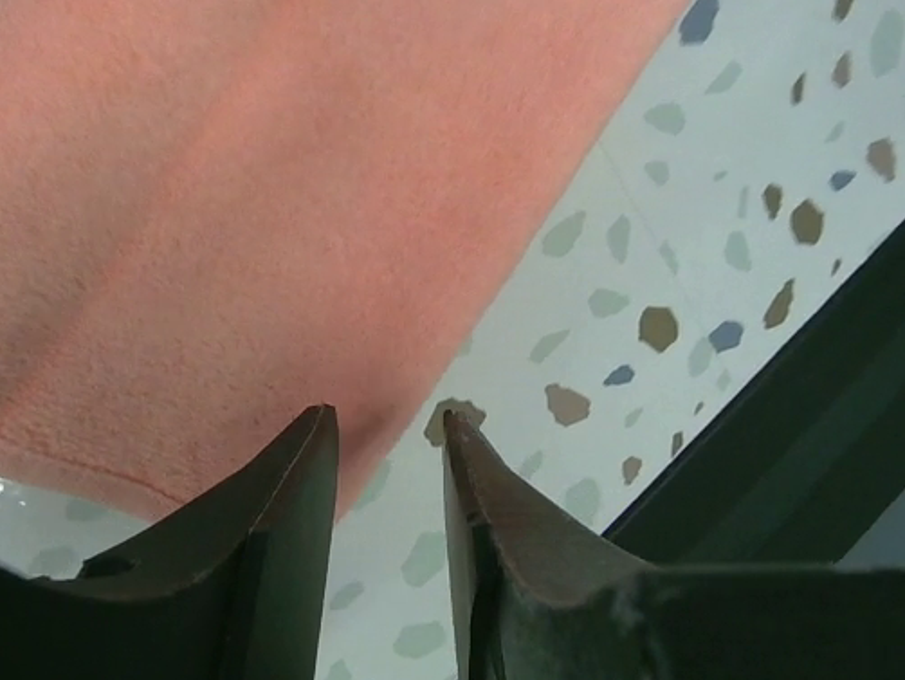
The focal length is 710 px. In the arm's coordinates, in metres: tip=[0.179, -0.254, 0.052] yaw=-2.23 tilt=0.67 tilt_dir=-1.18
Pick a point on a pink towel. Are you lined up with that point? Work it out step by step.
Pink towel: pixel (253, 127)
Where the gripper would land if lowered vertically: (350, 376)
Error right in the image ≈ -0.021 m
Error up in the image ≈ 0.060 m
Image right, in the arm's axes = (cos(yaw), sin(yaw)) = (cos(-2.23), sin(-2.23)) = (-0.612, -0.790)
Image up, in the arm's axes = (-sin(yaw), cos(yaw)) = (0.790, -0.612)
Move = error right * image right + error up * image up = -0.021 * (-0.612, -0.790) + 0.060 * (0.790, -0.612) = (0.060, -0.020) m
Goal = tip + move = (0.179, -0.254) + (0.060, -0.020) = (0.239, -0.274) m
Distance to move = sqrt(0.060^2 + (-0.020)^2) = 0.063 m
Lined up (within 0.02 m)? 0.063 >= 0.02, so no
